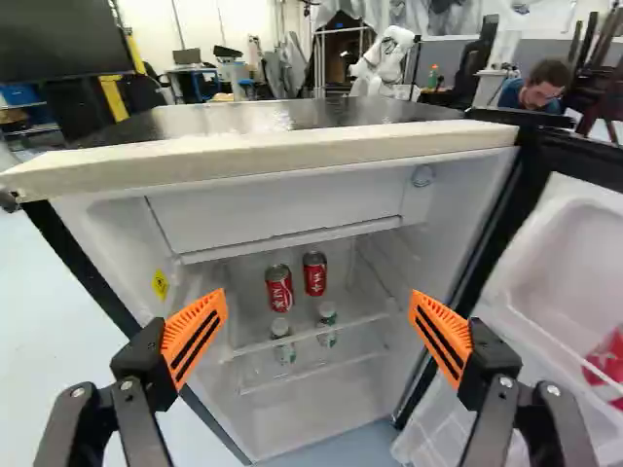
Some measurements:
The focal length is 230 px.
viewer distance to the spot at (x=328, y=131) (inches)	9
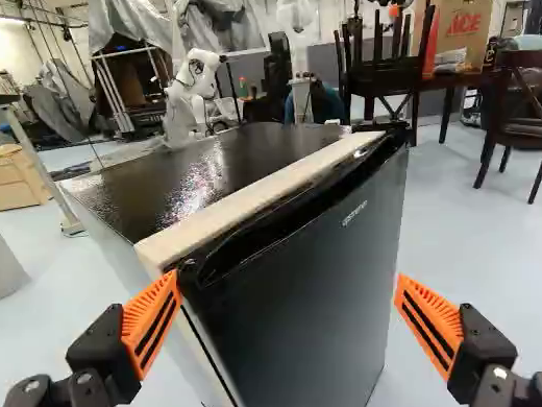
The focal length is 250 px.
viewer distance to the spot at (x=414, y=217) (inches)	62
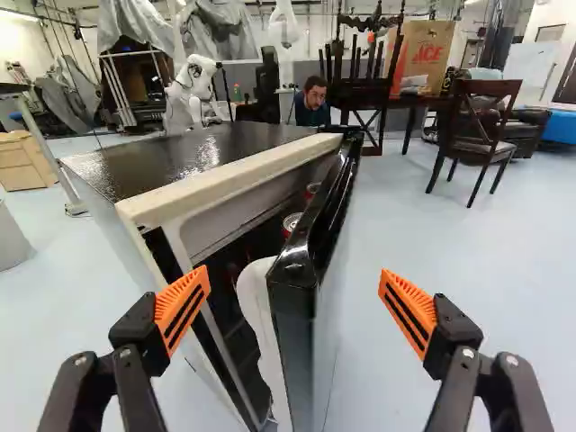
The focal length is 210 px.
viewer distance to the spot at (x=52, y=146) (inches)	183
